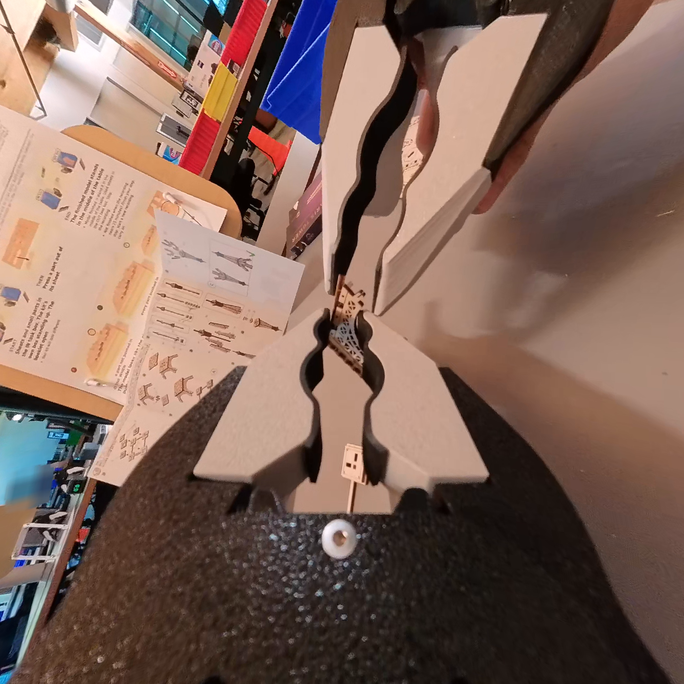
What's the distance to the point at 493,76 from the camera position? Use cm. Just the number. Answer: 8.9
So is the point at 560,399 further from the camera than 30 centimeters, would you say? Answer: no
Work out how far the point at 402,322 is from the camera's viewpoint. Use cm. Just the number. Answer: 23.1
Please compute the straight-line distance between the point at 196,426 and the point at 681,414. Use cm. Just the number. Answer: 17.3
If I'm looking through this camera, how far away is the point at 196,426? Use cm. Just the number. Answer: 7.5
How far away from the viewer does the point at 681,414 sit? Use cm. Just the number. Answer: 11.1
